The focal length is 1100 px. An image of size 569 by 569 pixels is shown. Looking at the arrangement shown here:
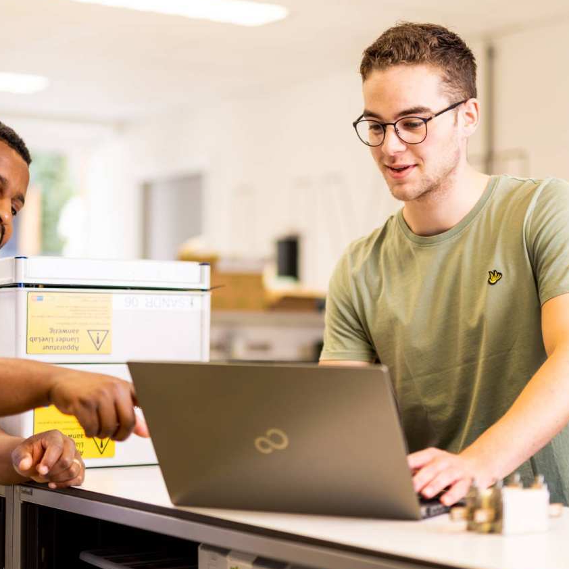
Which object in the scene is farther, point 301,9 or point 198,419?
point 301,9

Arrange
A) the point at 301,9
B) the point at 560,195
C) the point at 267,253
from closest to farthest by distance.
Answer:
the point at 560,195
the point at 301,9
the point at 267,253

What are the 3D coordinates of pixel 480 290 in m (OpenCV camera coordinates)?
(0.32, 0.01, 1.80)

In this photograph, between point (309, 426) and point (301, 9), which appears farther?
point (301, 9)

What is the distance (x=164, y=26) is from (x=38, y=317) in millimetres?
4145

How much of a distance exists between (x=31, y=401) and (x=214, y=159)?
690 centimetres

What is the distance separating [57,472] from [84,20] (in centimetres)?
448

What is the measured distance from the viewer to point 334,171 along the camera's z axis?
699 centimetres

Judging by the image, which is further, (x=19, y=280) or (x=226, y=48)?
(x=226, y=48)

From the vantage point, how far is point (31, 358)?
6.63ft

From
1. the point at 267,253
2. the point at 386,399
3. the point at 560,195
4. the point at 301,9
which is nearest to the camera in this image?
the point at 386,399

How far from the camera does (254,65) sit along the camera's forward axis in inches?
274

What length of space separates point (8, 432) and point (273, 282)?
4.47 metres

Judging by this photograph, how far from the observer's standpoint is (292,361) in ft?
20.9

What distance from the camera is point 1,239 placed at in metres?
1.83

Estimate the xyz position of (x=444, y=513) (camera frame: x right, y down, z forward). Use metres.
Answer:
(0.20, 0.29, 1.37)

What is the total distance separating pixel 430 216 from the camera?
6.12ft

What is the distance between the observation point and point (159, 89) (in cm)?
769

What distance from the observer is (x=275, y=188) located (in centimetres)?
754

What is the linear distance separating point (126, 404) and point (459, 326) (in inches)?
27.9

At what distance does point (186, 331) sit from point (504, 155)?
3.98 metres

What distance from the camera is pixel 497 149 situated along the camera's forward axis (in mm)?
5888

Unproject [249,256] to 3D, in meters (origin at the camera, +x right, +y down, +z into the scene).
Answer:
(-0.21, -0.17, 6.59)
